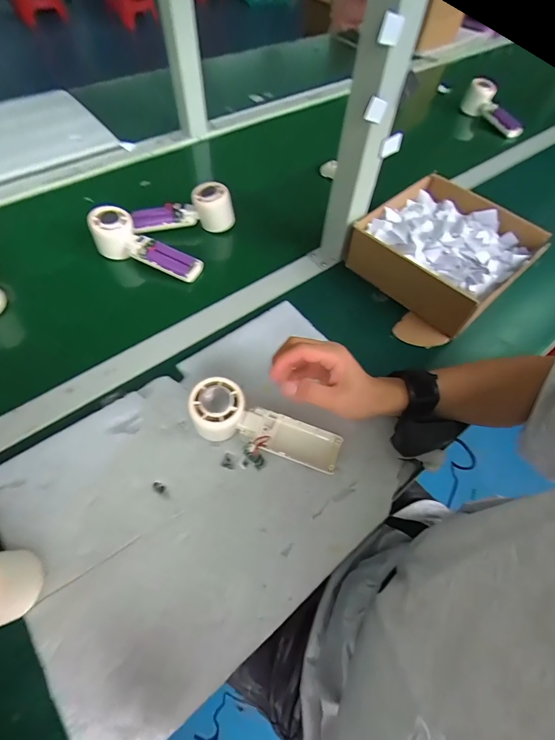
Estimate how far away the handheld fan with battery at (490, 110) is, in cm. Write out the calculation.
Edge pixels: (464, 94), (523, 128)
Physical size ≈ 17.3 cm
Apparent size = sqrt((523 - 464)^2 + (128 - 94)^2) = 68 px
Focal length ≈ 350 px
Distance from the camera = focal length * physical size / apparent size = 350 * 17.3 / 68 = 89.0 cm
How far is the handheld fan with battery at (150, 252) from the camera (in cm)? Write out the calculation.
Edge pixels: (87, 214), (191, 283)
Physical size ≈ 18.7 cm
Apparent size = sqrt((191 - 87)^2 + (283 - 214)^2) = 125 px
Distance from the camera = focal length * physical size / apparent size = 350 * 18.7 / 125 = 52.4 cm
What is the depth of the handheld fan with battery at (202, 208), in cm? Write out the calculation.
Edge pixels: (130, 215), (235, 215)
Physical size ≈ 16.8 cm
Apparent size = 235 - 130 = 105 px
Distance from the camera = focal length * physical size / apparent size = 350 * 16.8 / 105 = 56.0 cm
